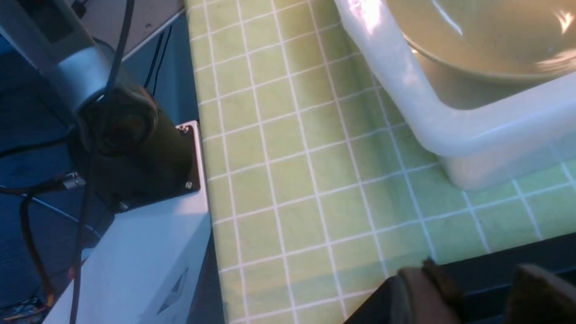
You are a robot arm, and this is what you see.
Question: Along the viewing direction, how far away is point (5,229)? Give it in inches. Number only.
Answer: 53.7

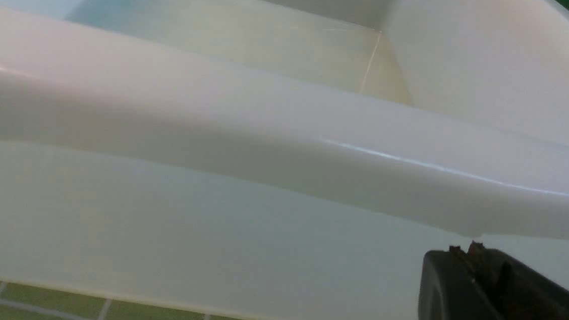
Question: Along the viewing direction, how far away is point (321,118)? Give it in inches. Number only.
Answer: 5.0

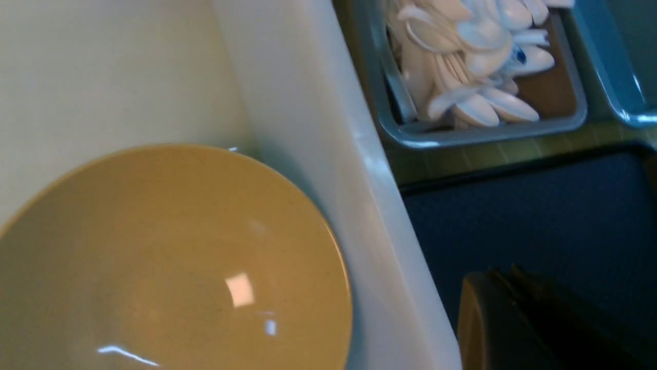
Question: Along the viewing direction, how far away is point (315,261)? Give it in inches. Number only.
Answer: 12.8

